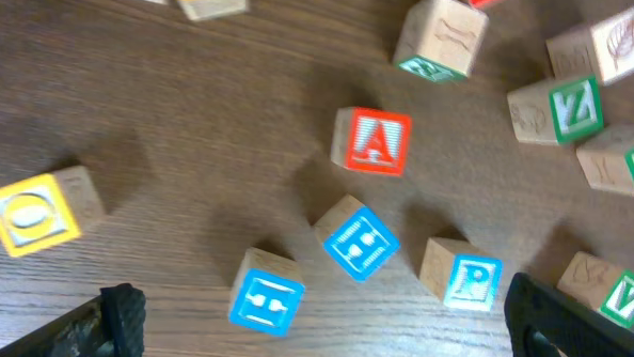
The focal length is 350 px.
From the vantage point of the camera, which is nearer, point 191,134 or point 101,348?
point 101,348

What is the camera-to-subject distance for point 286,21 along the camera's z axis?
184 mm

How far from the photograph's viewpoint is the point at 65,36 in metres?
0.167

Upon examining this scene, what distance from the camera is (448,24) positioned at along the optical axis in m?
0.167

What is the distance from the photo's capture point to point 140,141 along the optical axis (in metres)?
0.180

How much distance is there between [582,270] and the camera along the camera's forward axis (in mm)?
230

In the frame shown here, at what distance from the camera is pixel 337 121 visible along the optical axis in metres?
0.194

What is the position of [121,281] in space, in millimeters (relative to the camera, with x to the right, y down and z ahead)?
(-108, 57, 188)

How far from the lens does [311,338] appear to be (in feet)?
0.701

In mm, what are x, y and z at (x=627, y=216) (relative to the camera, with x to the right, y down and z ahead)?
(217, 27, 242)

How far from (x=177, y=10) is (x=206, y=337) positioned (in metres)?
0.180

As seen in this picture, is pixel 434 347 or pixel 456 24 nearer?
pixel 456 24

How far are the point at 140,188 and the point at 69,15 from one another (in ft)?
0.295

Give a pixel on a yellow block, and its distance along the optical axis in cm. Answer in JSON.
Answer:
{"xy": [37, 208], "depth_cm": 14.8}

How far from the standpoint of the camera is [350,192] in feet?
0.670

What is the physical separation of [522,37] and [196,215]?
21.8 cm

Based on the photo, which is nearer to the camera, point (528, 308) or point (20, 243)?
point (528, 308)
